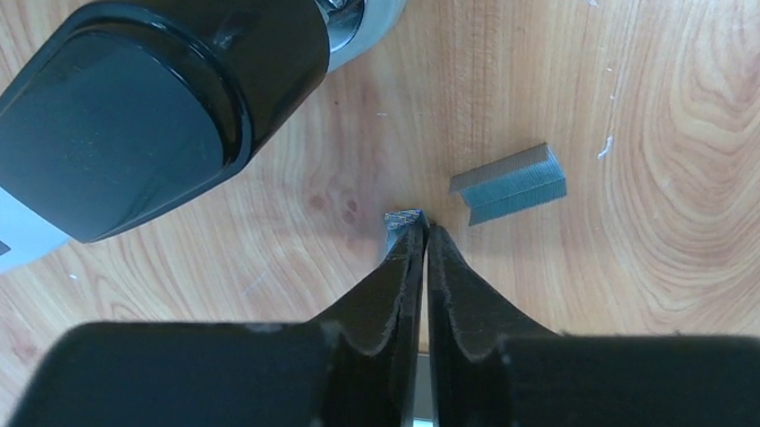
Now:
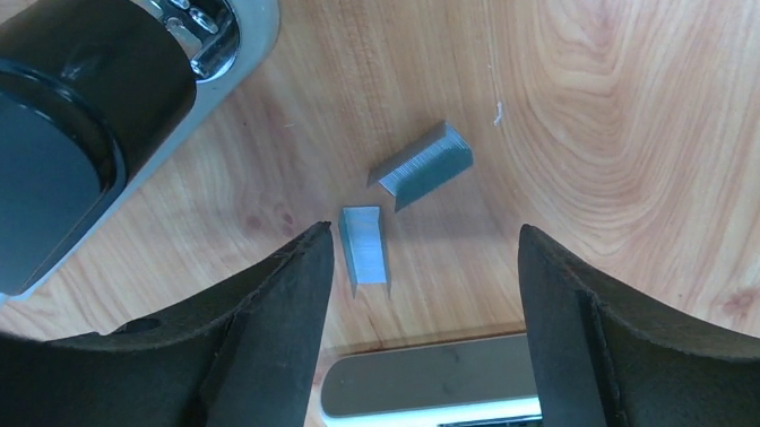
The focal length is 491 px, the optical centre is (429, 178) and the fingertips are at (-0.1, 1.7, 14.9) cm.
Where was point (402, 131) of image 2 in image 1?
[498, 144]
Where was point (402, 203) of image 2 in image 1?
[479, 218]
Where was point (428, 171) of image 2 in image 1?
[514, 192]
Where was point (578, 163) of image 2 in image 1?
[673, 214]
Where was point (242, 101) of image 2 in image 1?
[340, 79]
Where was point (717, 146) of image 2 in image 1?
out of view
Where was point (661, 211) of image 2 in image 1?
[743, 280]
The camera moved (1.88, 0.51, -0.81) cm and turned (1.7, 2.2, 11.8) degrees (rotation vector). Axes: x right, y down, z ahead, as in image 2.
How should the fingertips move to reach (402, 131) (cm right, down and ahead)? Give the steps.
Match in image 1: (498, 144)
Lens distortion: small
With the camera's turn undone = (498, 144) rotated by (-1.7, -2.2, -11.8) degrees = (472, 147)
Parallax in x = 472 - 402 = 70 px
Pixels from centre = 472 - 429 = 43 px
Depth = (focal length × move right - pixels from centre × move ahead) / parallax = (491 × 1.88 - 43 × (-0.81)) / 70 = (923.08 - (-34.83)) / 70 = 957.91 / 70 = 13.7 cm
Right of the camera = (x - centre x) × depth / focal length = (402 - 429) × 13.7 / 491 = -0.8 cm
Down from the camera = (y - centre y) × depth / focal length = (131 - 178) × 13.7 / 491 = -1.3 cm
Offset = (right, down, depth) - fingertips = (-0.8, -1.3, 13.7) - (-0.1, 1.7, 14.9) = (-0.7, -3.0, -1.2) cm
Between the fingers? no
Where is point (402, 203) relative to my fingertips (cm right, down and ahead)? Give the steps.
Match in image 1: (479, 218)
Lens distortion: small
With the camera's turn undone = (479, 218) rotated by (-1.7, -2.2, -11.8) degrees = (469, 223)
Parallax in x = 469 - 402 = 67 px
Pixels from centre = 469 - 429 = 40 px
Depth = (focal length × move right - pixels from centre × move ahead) / parallax = (491 × 1.88 - 40 × (-0.81)) / 67 = (923.08 - (-32.4)) / 67 = 955.48 / 67 = 14.3 cm
Right of the camera = (x - centre x) × depth / focal length = (402 - 429) × 14.3 / 491 = -0.8 cm
Down from the camera = (y - centre y) × depth / focal length = (203 - 178) × 14.3 / 491 = 0.7 cm
Offset = (right, down, depth) - fingertips = (-0.8, 0.7, 14.3) - (-0.1, 1.7, 14.9) = (-0.7, -1.0, -0.6) cm
Between the fingers? maybe
